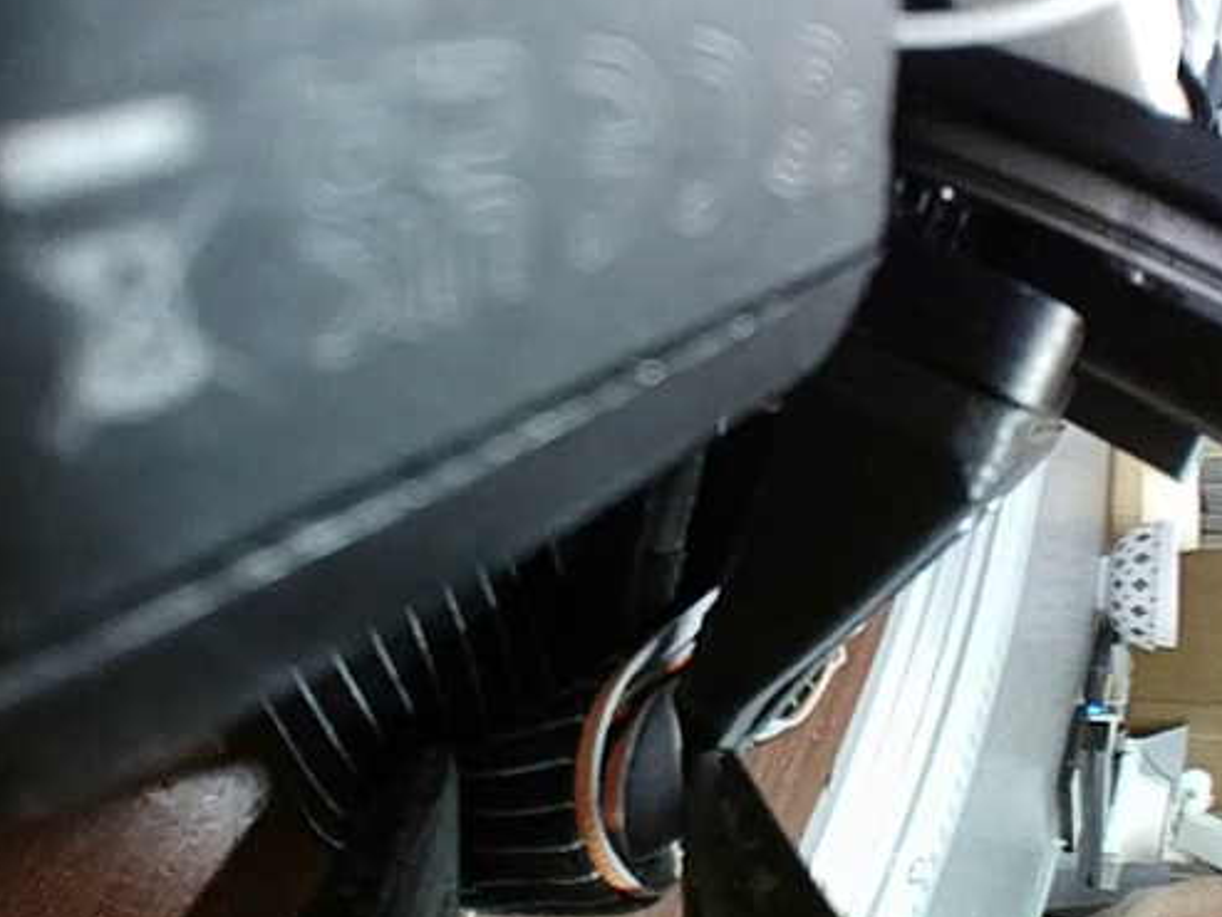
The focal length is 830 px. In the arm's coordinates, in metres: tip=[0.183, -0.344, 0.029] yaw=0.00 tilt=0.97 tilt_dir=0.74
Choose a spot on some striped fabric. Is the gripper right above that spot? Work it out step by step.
Striped fabric: pixel (489, 737)
Where the gripper would land: (566, 787)
Offset right in the picture: about -0.003 m
Offset up in the picture: about 0.006 m
Picture right, in the arm's axes = (cos(yaw), sin(yaw)) = (cos(0.00), sin(0.00)) = (1.000, 0.000)
Picture up, in the arm's axes = (-sin(yaw), cos(yaw)) = (0.000, 1.000)
Move = offset right * picture right + offset up * picture up = -0.003 * (1.000, 0.000) + 0.006 * (0.000, 1.000) = (-0.003, 0.006) m
Target = tip + move = (0.183, -0.344) + (-0.003, 0.006) = (0.180, -0.338) m
Length of the move = sqrt((-0.003)^2 + 0.006^2) = 0.007 m
Lined up (within 0.02 m)? 0.007 < 0.02, so yes
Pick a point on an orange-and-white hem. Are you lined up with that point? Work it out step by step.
Orange-and-white hem: pixel (593, 764)
Where the gripper would land: (566, 787)
Offset right in the picture: about -0.004 m
Offset up in the picture: about 0.007 m
Picture right, in the arm's axes = (cos(yaw), sin(yaw)) = (cos(0.00), sin(0.00)) = (1.000, 0.000)
Picture up, in the arm's axes = (-sin(yaw), cos(yaw)) = (0.000, 1.000)
Move = offset right * picture right + offset up * picture up = -0.004 * (1.000, 0.000) + 0.007 * (0.000, 1.000) = (-0.004, 0.007) m
Target = tip + move = (0.183, -0.344) + (-0.004, 0.007) = (0.179, -0.337) m
Length of the move = sqrt((-0.004)^2 + 0.007^2) = 0.008 m
Lined up (within 0.02 m)? 0.008 < 0.02, so yes
